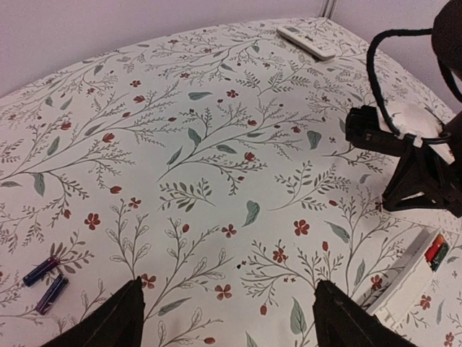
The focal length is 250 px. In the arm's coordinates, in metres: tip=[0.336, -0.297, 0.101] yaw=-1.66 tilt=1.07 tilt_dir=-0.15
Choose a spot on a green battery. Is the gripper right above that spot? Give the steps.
Green battery: at (435, 259)
Where the gripper would land: (217, 309)
Gap right in the image ~ 0.223 m
Gap up in the image ~ 0.017 m
Image right, in the arm's axes = (cos(yaw), sin(yaw)) = (cos(-1.66), sin(-1.66)) = (-0.089, -0.996)
Image up, in the arm's axes = (-sin(yaw), cos(yaw)) = (0.996, -0.089)
Move = gap right * image right + gap up * image up = 0.223 * (-0.089, -0.996) + 0.017 * (0.996, -0.089) = (-0.003, -0.224) m
Goal = tip + move = (0.336, -0.297) + (-0.003, -0.224) = (0.333, -0.521) m
Length of the move = sqrt((-0.003)**2 + (-0.224)**2) = 0.224 m
Lined up (within 0.02 m)? 0.224 >= 0.02, so no
